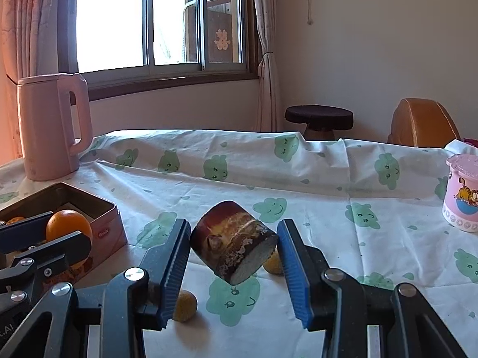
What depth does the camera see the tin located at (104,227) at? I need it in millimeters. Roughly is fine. 235 mm.
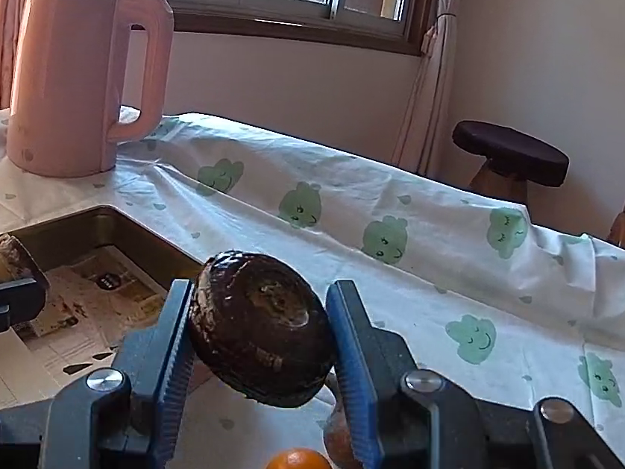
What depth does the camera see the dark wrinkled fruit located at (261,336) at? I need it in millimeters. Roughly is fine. 94 mm.
